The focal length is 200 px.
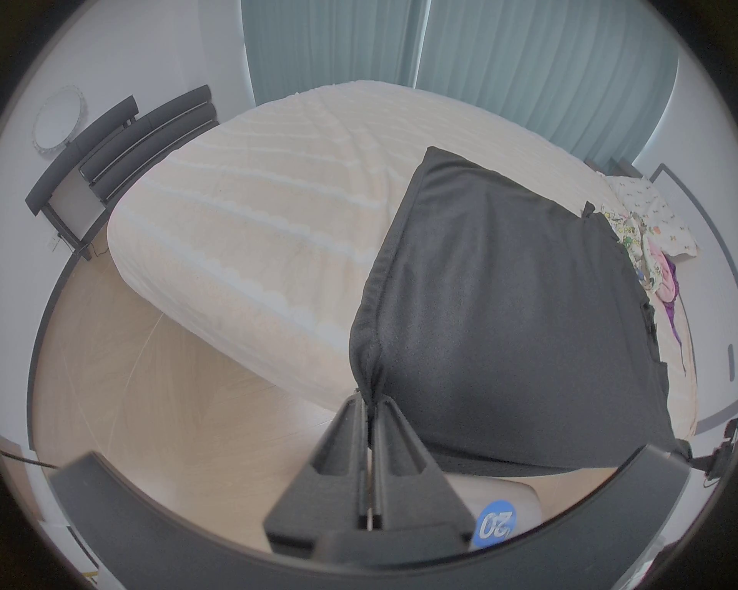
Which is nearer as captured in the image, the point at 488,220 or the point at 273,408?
the point at 488,220

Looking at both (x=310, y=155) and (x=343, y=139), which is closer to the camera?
(x=310, y=155)

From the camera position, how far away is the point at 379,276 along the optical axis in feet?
0.537

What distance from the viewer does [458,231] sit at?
7.66 inches

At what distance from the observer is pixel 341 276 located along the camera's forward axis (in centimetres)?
17.3

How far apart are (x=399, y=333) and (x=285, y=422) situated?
50.0 cm

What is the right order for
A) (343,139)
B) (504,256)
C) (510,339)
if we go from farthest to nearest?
(343,139)
(504,256)
(510,339)

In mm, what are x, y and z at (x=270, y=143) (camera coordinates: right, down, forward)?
(-188, -292, 304)

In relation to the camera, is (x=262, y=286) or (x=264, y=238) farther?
(x=264, y=238)

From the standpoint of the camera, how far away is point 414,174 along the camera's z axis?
0.252 metres

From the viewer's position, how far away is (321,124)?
35.1 cm

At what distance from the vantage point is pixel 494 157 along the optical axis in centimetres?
35.4

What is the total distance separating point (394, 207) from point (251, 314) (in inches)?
7.44

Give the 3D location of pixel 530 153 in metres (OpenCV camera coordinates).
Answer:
(0.529, -0.462, 0.448)

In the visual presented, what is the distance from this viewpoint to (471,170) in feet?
0.811

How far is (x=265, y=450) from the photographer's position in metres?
0.407

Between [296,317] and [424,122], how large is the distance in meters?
0.583

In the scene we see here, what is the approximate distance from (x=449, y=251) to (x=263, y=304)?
0.177 meters

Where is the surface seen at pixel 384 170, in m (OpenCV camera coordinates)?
(0.024, -0.179, 0.259)

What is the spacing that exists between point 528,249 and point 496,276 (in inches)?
3.01

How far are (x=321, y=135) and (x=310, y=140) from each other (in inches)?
1.25

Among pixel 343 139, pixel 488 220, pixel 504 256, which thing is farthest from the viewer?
pixel 343 139

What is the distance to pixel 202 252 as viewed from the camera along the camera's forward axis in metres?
0.176
